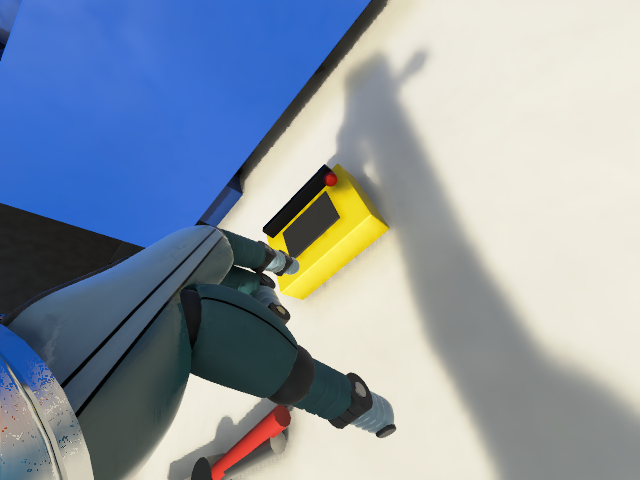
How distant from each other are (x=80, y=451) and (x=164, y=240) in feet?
0.213

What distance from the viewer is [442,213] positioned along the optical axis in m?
0.266

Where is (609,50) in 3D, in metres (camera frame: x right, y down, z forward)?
(0.230, -0.150, 0.221)

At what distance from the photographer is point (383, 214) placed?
31.2cm

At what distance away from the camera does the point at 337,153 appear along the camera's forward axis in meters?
0.409

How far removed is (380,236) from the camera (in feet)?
0.998

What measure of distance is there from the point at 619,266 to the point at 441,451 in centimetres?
17.1

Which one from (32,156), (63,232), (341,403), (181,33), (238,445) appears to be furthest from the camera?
(63,232)

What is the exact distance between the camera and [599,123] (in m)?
0.208

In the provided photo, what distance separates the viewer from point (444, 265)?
0.810 feet

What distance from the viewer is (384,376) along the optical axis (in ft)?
0.811

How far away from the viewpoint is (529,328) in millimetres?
193

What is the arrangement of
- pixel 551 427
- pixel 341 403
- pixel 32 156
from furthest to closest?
pixel 32 156, pixel 551 427, pixel 341 403

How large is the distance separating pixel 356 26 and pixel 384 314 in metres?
0.518

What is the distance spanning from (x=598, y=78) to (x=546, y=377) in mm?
231

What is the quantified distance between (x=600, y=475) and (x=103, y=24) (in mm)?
562

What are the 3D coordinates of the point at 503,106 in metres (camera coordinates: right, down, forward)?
(0.174, -0.126, 0.263)

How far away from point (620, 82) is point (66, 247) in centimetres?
268.7

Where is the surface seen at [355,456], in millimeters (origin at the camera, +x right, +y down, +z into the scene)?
(31, 186, 239)

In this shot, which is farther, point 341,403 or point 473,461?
point 473,461

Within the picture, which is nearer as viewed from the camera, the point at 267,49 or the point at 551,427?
the point at 551,427

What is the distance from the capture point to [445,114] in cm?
30.4

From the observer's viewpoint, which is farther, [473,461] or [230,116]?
[230,116]
